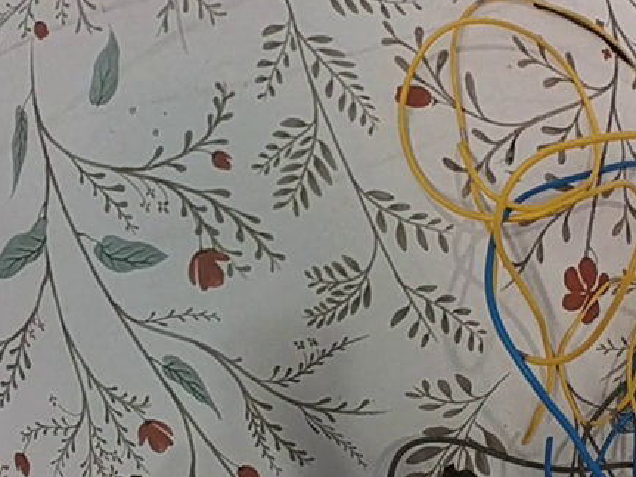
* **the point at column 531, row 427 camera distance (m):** 0.140
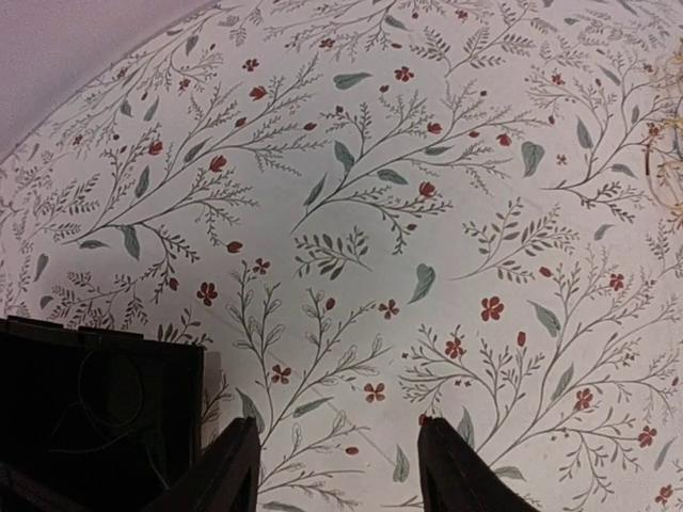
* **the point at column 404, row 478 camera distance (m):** 0.201
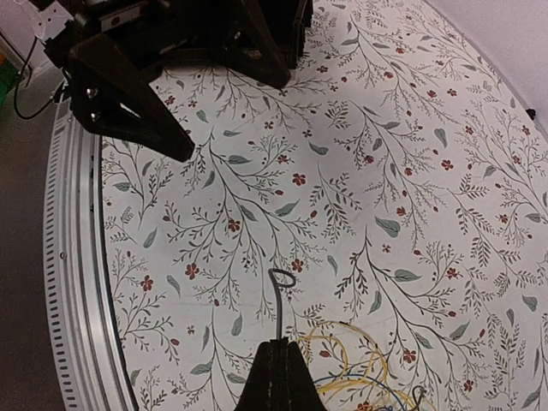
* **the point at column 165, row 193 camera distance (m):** 0.369
